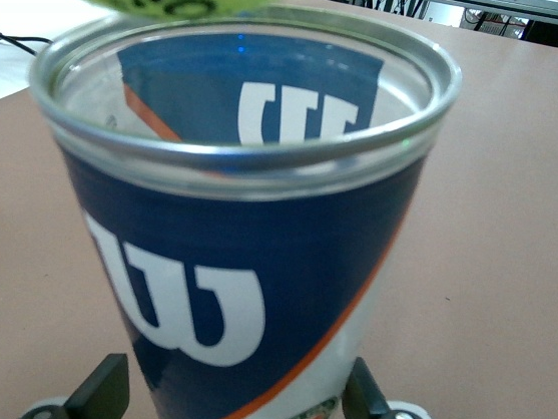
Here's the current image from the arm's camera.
Query: To have my jaws aim straight at the yellow-green tennis ball, which way in my camera view: up or down? Use a full sentence.
Result: In this camera frame, the fingers aim at the yellow-green tennis ball once they move up.
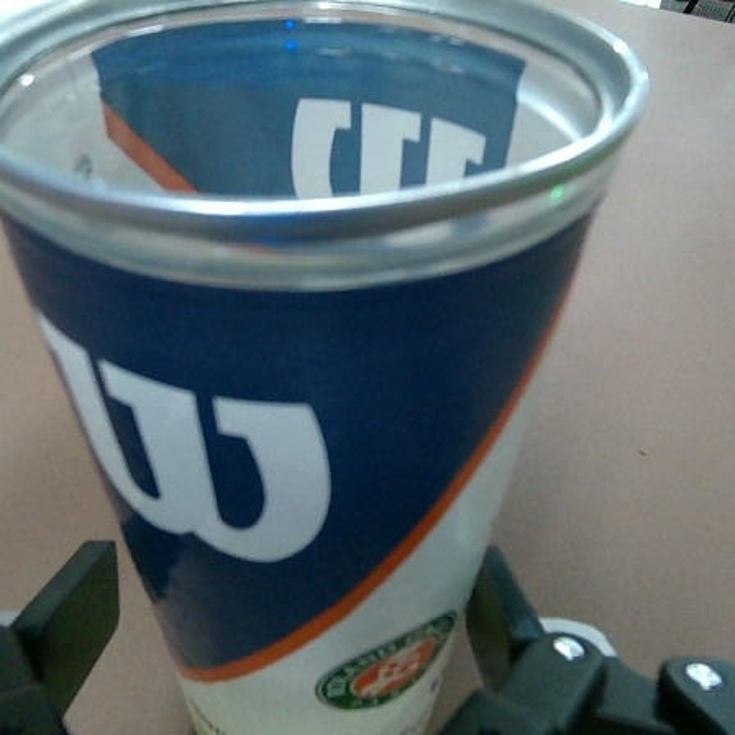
Query: To have my jaws aim straight at the can, which way in my camera view: up or down? Use a full sentence.
Result: In this camera frame, the fingers aim at the can once they move up.
